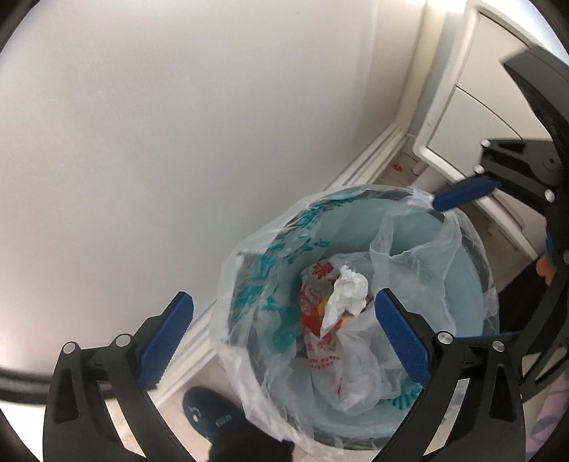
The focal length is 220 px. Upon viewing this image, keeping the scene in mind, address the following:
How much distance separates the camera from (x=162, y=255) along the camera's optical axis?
19.4 cm

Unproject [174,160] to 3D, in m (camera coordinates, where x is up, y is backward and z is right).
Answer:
(0.053, -0.146, -0.082)

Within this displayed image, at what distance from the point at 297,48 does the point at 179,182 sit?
0.537 feet

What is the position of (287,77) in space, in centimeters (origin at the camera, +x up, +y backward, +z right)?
(14.7, -17.6, 0.3)

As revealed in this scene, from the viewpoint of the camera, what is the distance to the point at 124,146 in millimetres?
104

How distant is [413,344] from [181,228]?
0.667 feet

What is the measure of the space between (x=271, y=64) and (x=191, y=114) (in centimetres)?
8.4

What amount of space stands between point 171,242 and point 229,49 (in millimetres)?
175

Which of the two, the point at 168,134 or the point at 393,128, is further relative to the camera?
the point at 393,128

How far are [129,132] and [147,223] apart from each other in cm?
8.1

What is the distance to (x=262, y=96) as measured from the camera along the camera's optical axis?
0.564 feet

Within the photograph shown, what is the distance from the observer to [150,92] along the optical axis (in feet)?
0.314

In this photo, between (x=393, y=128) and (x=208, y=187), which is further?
(x=393, y=128)

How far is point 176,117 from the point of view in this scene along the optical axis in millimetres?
123

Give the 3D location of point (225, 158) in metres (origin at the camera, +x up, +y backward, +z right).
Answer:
(0.066, -0.190, -0.053)

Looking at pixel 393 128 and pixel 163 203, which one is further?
pixel 393 128

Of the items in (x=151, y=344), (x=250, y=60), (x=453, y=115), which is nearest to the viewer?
(x=151, y=344)

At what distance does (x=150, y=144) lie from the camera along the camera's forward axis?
12.0cm

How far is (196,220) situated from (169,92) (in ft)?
0.422

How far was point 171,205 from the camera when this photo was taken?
17.1 centimetres

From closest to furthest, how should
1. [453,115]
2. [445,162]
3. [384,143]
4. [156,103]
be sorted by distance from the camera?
[156,103] < [453,115] < [445,162] < [384,143]

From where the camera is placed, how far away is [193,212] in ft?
0.654

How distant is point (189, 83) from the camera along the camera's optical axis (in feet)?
0.371
